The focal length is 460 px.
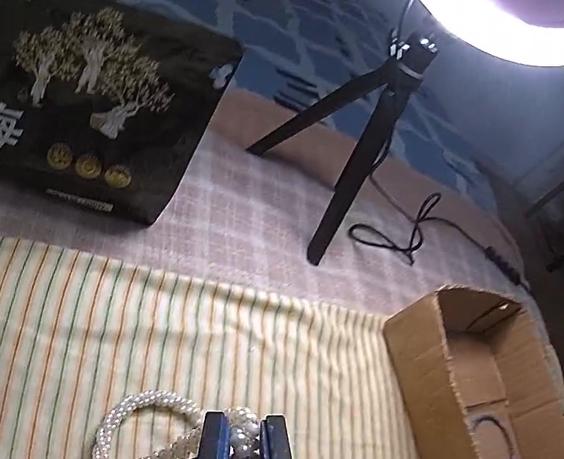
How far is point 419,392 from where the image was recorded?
12.43 inches

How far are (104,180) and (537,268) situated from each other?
185.2cm

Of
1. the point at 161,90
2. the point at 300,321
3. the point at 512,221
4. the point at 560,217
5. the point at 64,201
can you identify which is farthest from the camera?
the point at 560,217

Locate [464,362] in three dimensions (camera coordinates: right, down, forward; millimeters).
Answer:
(176, 119, 399)

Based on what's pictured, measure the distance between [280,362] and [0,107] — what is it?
0.797 ft

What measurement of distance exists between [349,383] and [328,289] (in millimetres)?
84

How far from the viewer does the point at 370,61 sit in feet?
3.015

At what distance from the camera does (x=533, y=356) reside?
39.8 centimetres

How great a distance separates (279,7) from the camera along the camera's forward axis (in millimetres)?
839

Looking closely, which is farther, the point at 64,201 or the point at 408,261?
the point at 408,261

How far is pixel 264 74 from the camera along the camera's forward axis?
0.595 m

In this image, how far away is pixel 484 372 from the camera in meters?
0.410

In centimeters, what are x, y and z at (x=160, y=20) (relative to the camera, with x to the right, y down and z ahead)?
(-5.9, -11.0, 21.3)

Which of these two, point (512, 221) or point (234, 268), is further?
point (512, 221)

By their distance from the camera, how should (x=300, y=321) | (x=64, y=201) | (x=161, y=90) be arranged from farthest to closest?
(x=300, y=321) → (x=64, y=201) → (x=161, y=90)

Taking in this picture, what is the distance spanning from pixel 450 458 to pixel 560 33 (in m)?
0.326

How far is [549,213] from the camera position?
2.222 metres

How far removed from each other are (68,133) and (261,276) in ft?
0.557

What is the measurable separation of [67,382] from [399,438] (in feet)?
0.779

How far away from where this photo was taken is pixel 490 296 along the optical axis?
15.32 inches

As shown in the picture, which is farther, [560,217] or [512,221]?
[560,217]

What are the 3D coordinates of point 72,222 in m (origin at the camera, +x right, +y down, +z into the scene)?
(-0.136, -0.008, 0.279)

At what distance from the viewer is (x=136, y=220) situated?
0.308 metres
